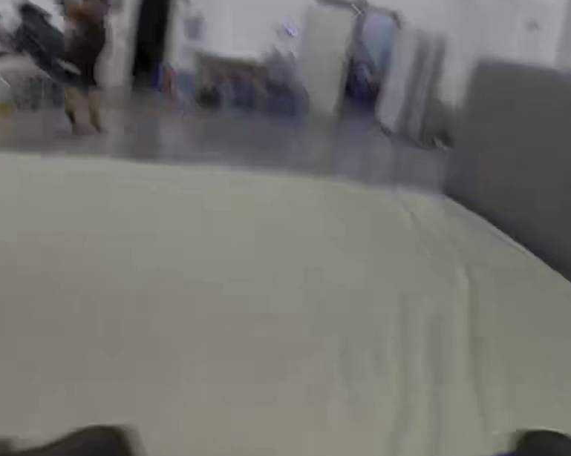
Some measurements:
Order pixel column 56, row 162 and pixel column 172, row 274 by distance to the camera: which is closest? I'd say pixel column 172, row 274.
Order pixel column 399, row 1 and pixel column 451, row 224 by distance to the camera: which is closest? I'd say pixel column 451, row 224.
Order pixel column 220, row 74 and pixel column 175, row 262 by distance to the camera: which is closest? I'd say pixel column 175, row 262.
